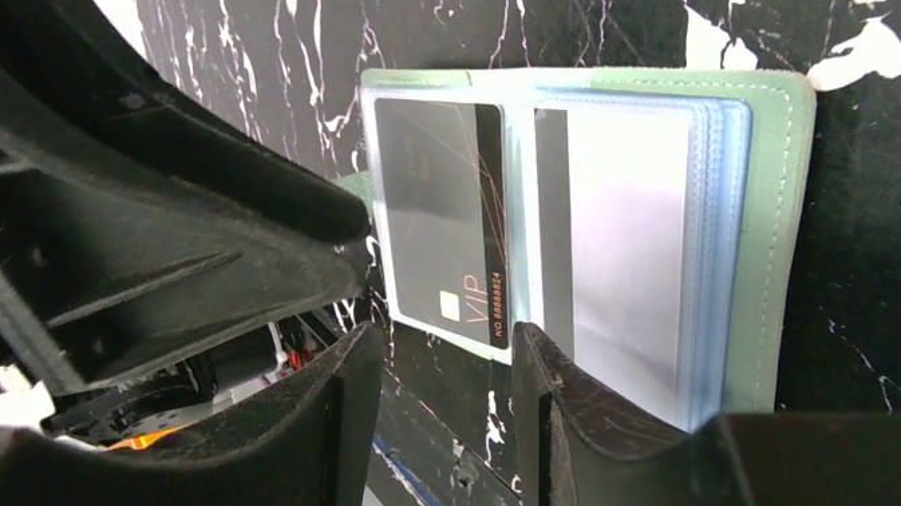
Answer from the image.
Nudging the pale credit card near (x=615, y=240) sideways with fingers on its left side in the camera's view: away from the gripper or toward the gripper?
away from the gripper
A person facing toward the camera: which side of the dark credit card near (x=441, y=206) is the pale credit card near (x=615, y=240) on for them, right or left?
left
